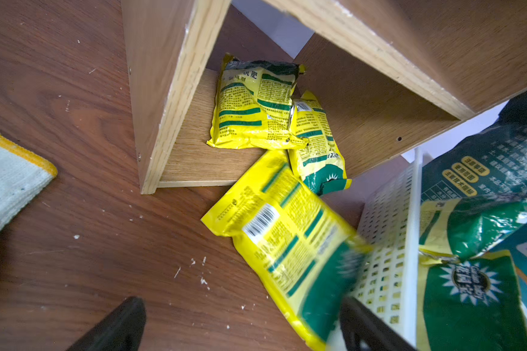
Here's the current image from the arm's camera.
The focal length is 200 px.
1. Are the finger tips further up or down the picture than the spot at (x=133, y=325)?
up
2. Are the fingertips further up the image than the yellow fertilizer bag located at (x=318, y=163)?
no
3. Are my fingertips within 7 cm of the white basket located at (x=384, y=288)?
no
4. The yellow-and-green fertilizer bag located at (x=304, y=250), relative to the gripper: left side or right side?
right
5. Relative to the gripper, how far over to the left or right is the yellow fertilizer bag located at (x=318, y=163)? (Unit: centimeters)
right: 10.0 cm
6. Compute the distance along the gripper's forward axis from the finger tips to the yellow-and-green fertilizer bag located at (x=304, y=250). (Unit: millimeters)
95 mm
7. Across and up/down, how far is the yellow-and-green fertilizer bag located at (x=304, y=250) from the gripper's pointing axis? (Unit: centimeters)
right: 6.8 cm, down: 7.0 cm
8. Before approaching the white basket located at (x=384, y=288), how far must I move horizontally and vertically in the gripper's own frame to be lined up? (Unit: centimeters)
right: 12.6 cm, down: 7.0 cm
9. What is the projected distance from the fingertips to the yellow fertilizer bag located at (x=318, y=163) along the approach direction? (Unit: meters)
0.172 m
